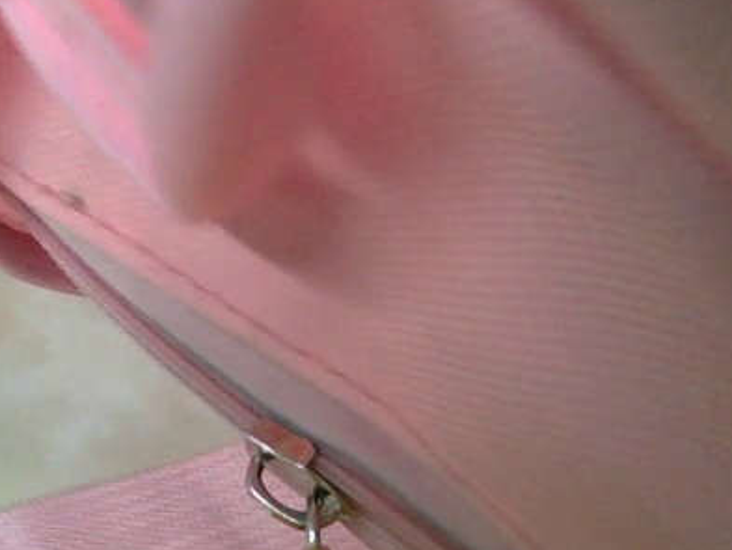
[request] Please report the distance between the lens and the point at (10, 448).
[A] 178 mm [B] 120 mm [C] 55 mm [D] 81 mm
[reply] B
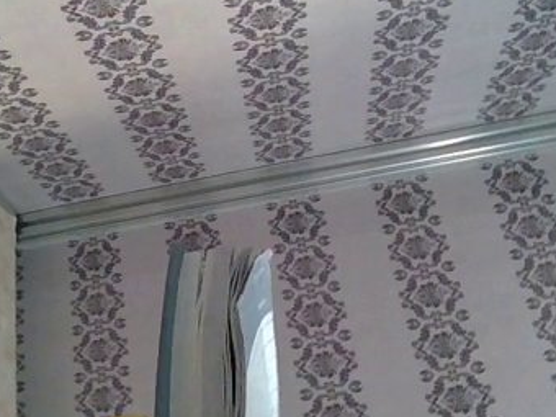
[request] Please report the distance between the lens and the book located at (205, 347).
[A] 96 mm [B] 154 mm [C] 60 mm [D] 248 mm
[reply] A
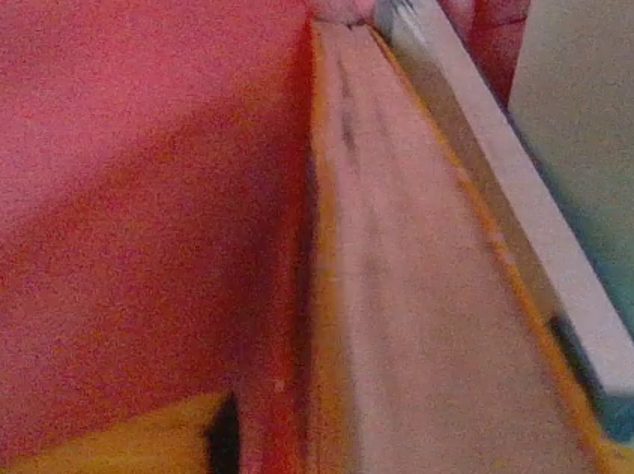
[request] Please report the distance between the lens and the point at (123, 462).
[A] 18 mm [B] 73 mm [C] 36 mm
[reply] B
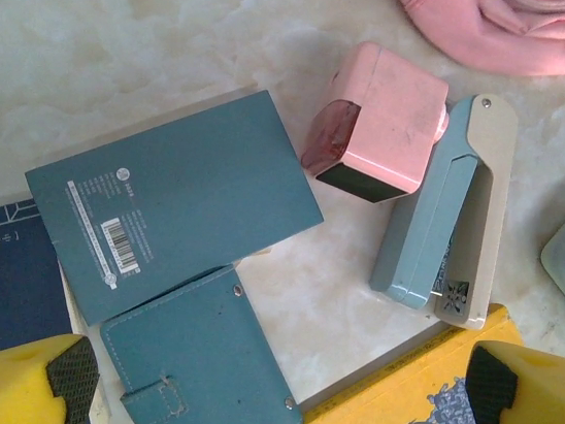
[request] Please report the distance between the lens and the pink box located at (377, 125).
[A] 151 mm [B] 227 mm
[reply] B
